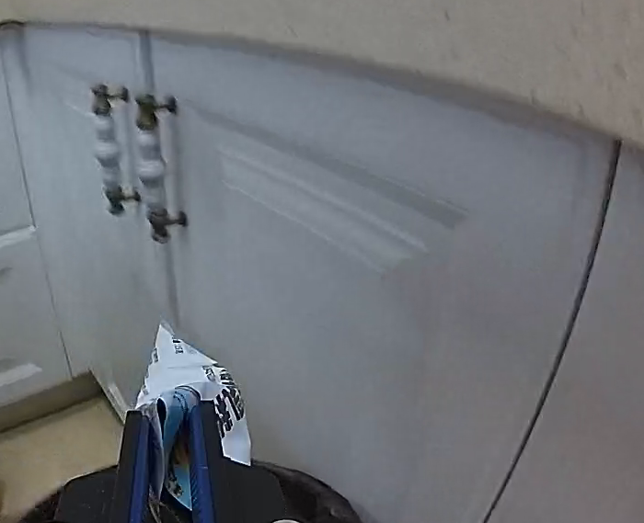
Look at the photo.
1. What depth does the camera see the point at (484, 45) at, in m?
0.161 m.
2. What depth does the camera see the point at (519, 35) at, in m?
0.150 m.
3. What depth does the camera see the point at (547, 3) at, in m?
0.138 m.
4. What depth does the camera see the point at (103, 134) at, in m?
0.431 m.
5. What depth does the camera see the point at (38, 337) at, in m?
0.861 m.
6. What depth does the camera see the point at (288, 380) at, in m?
0.384 m.
